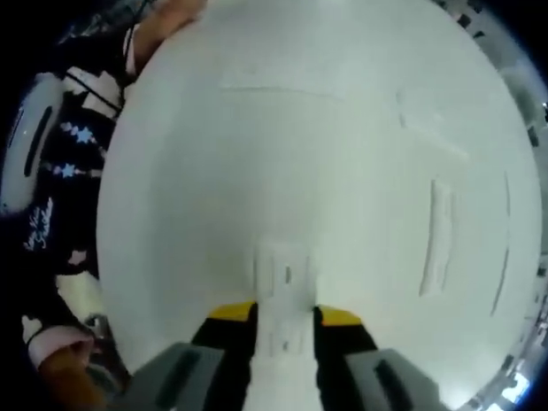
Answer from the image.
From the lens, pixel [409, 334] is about 0.104 m away.
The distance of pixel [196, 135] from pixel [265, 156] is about 0.058 m.
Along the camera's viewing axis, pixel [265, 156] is 0.123 m out.
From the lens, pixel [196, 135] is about 0.127 m away.
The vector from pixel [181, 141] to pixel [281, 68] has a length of 0.104 m.
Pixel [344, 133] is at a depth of 0.122 m.
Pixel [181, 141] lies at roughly 0.127 m from the camera.
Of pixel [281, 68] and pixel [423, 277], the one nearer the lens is pixel [423, 277].
